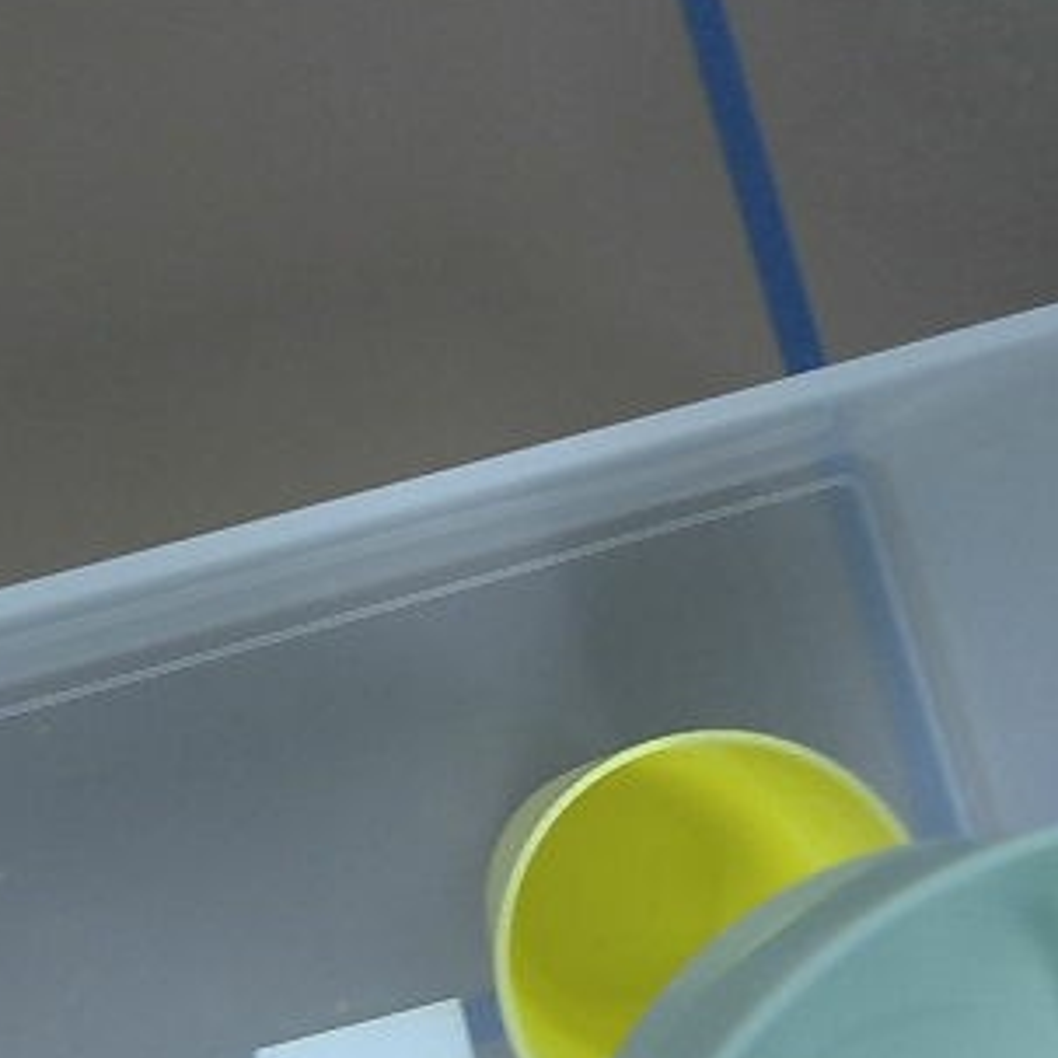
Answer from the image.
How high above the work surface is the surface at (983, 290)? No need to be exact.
0.00 meters

